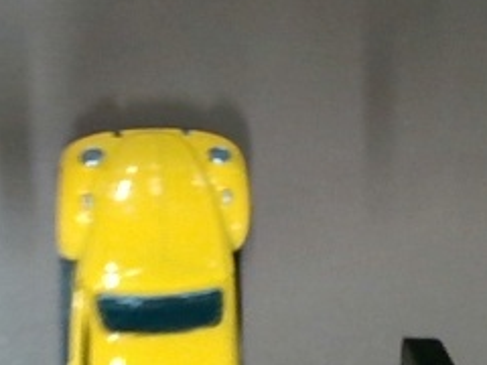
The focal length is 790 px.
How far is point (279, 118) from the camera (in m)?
0.212
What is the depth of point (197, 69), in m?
0.207
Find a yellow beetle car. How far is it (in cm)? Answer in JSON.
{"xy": [153, 201], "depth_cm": 18.1}
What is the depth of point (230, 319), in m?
0.185
